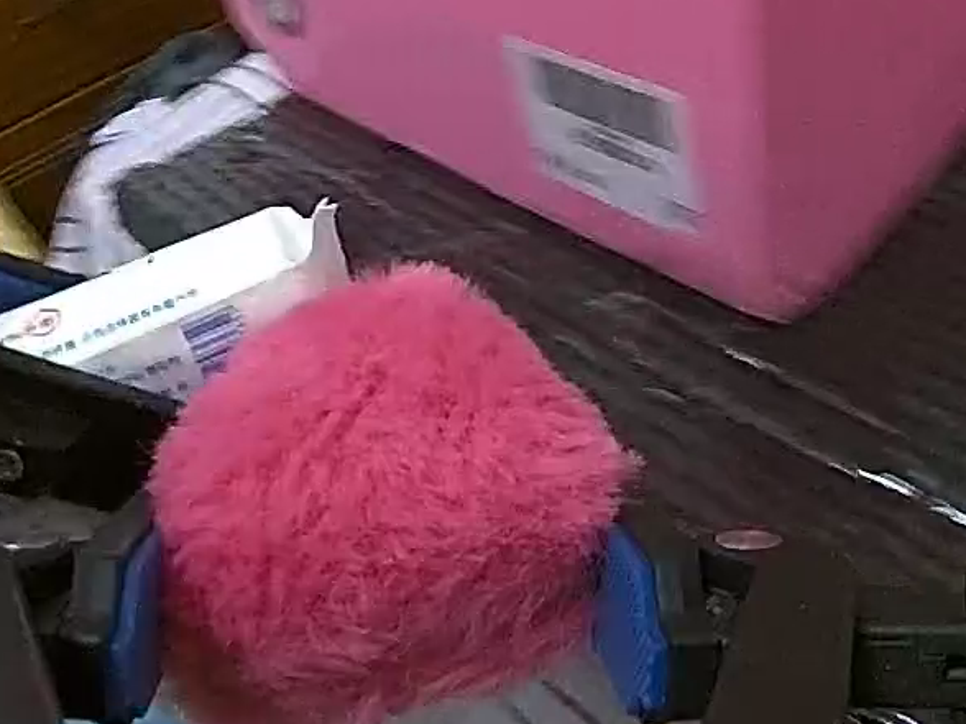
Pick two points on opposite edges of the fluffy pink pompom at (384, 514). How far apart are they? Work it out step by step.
Actual size ~ 4.6 cm
Endpoints: (322, 297), (438, 698)
Size in the image = sqrt((438 - 322)**2 + (698 - 297)**2) = 417 px
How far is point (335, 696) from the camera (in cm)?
11.8
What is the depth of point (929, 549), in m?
0.205
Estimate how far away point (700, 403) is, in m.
0.248
